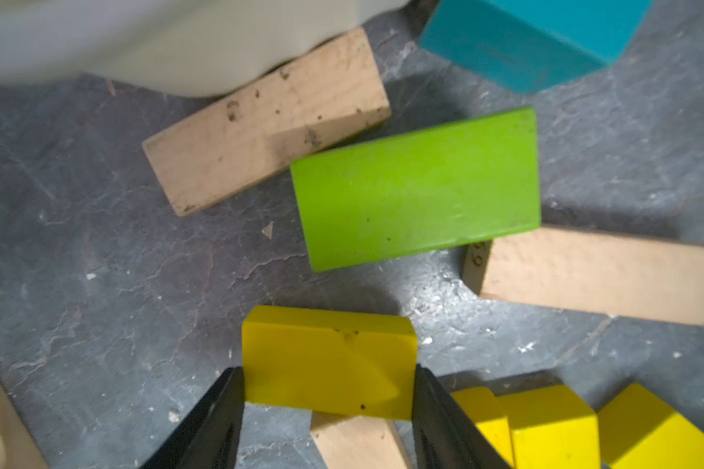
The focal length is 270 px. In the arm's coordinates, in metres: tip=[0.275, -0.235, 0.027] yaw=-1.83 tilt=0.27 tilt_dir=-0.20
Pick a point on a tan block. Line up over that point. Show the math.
Tan block: at (357, 444)
Spot straight below the gripper: (324, 384)
Gap right in the image: about 0.012 m
Gap up in the image: about -0.024 m
Image right, in the arm's axes = (cos(yaw), sin(yaw)) = (cos(-1.83), sin(-1.83)) = (-0.256, -0.967)
Image up, in the arm's axes = (-sin(yaw), cos(yaw)) = (0.967, -0.256)
Move = gap right * image right + gap up * image up = 0.012 * (-0.256, -0.967) + (-0.024) * (0.967, -0.256) = (-0.026, -0.005) m
New position = tip + move = (0.275, -0.235) + (-0.026, -0.005) = (0.249, -0.240) m
Length of the move = sqrt((-0.026)^2 + (-0.005)^2) = 0.026 m
Lined up before the move (within 0.02 m)? 0.026 >= 0.02, so no
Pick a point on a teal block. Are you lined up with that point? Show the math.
Teal block: at (518, 41)
Spot straight below the gripper: (324, 384)
Gap right in the image: about 0.047 m
Gap up in the image: about 0.098 m
Image right, in the arm's axes = (cos(yaw), sin(yaw)) = (cos(-1.83), sin(-1.83)) = (-0.256, -0.967)
Image up, in the arm's axes = (-sin(yaw), cos(yaw)) = (0.967, -0.256)
Move = gap right * image right + gap up * image up = 0.047 * (-0.256, -0.967) + 0.098 * (0.967, -0.256) = (0.083, -0.071) m
New position = tip + move = (0.275, -0.235) + (0.083, -0.071) = (0.358, -0.306) m
Length of the move = sqrt(0.083^2 + (-0.071)^2) = 0.109 m
Lined up (within 0.02 m)? 0.109 >= 0.02, so no
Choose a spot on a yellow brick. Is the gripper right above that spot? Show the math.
Yellow brick: at (329, 353)
Spot straight below the gripper: (324, 384)
Gap right in the image: about 0.002 m
Gap up in the image: about 0.016 m
Image right, in the arm's axes = (cos(yaw), sin(yaw)) = (cos(-1.83), sin(-1.83)) = (-0.256, -0.967)
Image up, in the arm's axes = (-sin(yaw), cos(yaw)) = (0.967, -0.256)
Move = gap right * image right + gap up * image up = 0.002 * (-0.256, -0.967) + 0.016 * (0.967, -0.256) = (0.015, -0.006) m
New position = tip + move = (0.275, -0.235) + (0.015, -0.006) = (0.290, -0.241) m
Length of the move = sqrt(0.015^2 + (-0.006)^2) = 0.016 m
Lined up (within 0.02 m)? 0.016 < 0.02, so yes
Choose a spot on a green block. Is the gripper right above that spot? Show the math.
Green block: at (414, 187)
Spot straight below the gripper: (324, 384)
Gap right in the image: about 0.023 m
Gap up in the image: about 0.066 m
Image right, in the arm's axes = (cos(yaw), sin(yaw)) = (cos(-1.83), sin(-1.83)) = (-0.256, -0.967)
Image up, in the arm's axes = (-sin(yaw), cos(yaw)) = (0.967, -0.256)
Move = gap right * image right + gap up * image up = 0.023 * (-0.256, -0.967) + 0.066 * (0.967, -0.256) = (0.058, -0.039) m
New position = tip + move = (0.275, -0.235) + (0.058, -0.039) = (0.333, -0.274) m
Length of the move = sqrt(0.058^2 + (-0.039)^2) = 0.070 m
Lined up (within 0.02 m)? 0.070 >= 0.02, so no
